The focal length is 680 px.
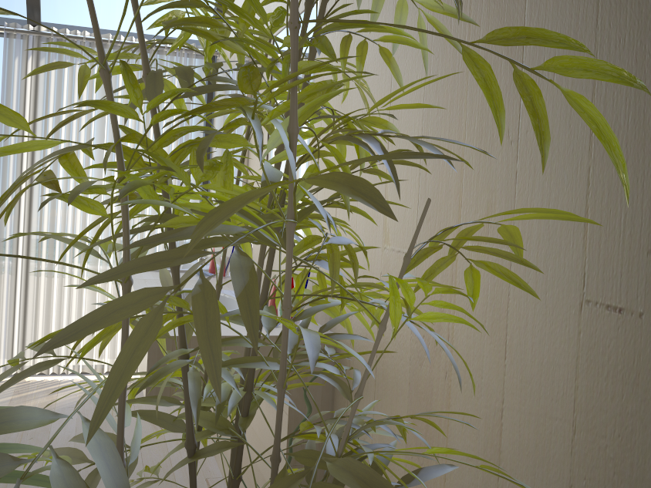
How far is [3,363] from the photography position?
13.2 feet

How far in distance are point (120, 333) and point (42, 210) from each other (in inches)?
35.2

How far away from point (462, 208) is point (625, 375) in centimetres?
49

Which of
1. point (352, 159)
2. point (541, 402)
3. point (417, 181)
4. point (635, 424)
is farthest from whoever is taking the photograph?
point (352, 159)

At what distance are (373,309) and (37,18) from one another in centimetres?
379

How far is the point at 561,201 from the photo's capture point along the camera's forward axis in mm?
1046

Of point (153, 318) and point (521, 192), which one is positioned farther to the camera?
point (521, 192)

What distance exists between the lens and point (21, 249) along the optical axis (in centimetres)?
401

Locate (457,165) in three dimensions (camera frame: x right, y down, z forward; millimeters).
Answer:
(259, -156, 1351)

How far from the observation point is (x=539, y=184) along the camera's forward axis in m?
1.10

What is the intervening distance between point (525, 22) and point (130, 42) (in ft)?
11.2

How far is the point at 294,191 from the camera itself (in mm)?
535

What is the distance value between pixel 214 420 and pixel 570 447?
537 millimetres

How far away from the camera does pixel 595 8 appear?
98 centimetres

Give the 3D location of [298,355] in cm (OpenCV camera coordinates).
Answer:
(-3, 14, 84)

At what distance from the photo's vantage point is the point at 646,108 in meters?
0.89

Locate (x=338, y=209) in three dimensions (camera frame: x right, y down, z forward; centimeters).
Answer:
(4, -10, 201)

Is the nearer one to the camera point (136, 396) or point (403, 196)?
point (403, 196)

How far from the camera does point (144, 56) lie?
0.72 m

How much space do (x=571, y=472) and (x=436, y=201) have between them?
60cm

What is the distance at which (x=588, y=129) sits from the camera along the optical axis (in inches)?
39.0

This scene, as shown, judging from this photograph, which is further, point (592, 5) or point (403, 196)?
point (403, 196)

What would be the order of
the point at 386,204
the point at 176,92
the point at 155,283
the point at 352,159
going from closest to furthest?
the point at 386,204 < the point at 176,92 < the point at 352,159 < the point at 155,283
